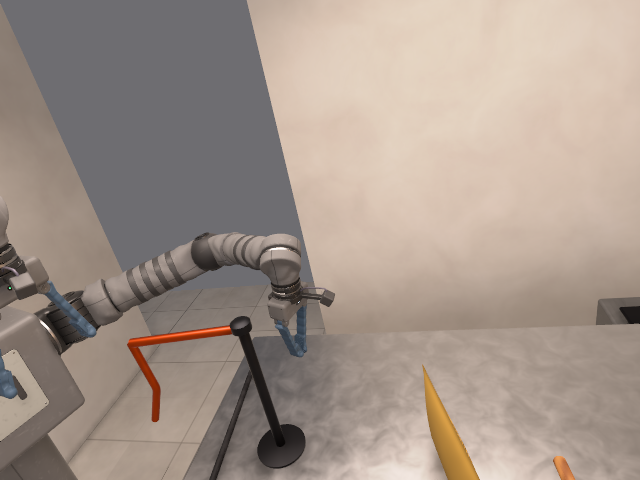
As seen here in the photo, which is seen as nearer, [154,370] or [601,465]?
[601,465]

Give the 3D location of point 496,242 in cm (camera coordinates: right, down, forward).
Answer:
(83.1, 1.2, 202.0)

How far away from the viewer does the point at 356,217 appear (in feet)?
6.892

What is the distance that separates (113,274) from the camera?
105.50 inches

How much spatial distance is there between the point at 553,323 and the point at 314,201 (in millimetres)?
1347

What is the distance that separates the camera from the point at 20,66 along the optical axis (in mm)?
2186

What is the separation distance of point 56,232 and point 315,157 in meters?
1.467

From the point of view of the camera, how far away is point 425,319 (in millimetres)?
2295

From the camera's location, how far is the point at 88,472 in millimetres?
2161

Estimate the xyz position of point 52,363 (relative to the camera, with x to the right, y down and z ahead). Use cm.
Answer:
(-60.8, 28.1, 97.5)

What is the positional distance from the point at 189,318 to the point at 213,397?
0.959 meters

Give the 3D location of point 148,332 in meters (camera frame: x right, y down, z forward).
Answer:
(-1.178, 0.635, 2.947)

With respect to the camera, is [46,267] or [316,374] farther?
[46,267]

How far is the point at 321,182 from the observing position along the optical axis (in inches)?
80.81

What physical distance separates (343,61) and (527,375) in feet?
4.468

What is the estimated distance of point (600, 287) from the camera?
202.2 centimetres

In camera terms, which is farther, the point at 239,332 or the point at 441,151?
the point at 441,151

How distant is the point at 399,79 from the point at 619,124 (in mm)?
884

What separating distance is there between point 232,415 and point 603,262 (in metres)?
1.771

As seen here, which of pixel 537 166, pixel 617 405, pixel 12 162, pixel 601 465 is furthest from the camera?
pixel 12 162

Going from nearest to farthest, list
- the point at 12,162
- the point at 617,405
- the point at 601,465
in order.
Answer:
the point at 601,465
the point at 617,405
the point at 12,162

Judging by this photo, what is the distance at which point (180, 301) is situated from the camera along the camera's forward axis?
3554 mm

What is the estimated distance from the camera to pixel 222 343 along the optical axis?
9.561 ft
